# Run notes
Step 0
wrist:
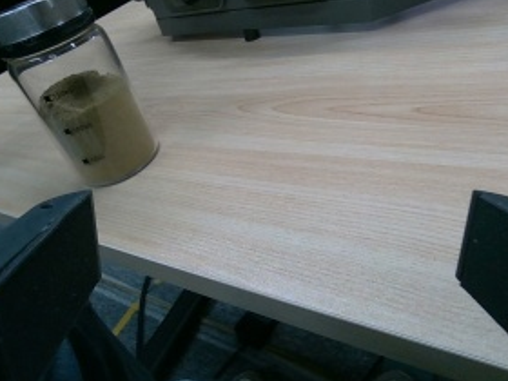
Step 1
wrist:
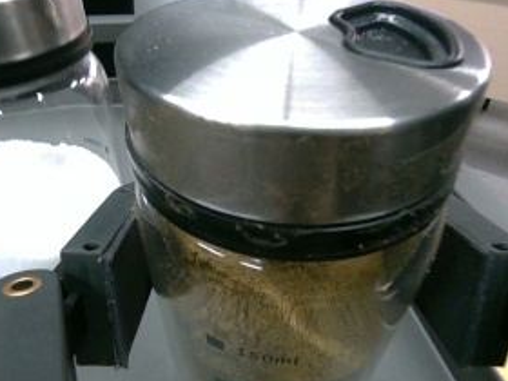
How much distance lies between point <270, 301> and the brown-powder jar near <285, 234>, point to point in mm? 14 mm.
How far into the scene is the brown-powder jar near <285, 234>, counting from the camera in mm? 54 mm.
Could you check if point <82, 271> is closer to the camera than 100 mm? Yes.
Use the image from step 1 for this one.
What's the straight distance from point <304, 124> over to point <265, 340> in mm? 41 mm.
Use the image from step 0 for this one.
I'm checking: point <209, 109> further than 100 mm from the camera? Yes.
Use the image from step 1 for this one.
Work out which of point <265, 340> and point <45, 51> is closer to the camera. Point <265, 340>.
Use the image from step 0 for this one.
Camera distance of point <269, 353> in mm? 678 mm.
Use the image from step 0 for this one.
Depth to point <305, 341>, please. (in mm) 674 mm.
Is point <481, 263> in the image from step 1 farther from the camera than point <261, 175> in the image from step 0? No.
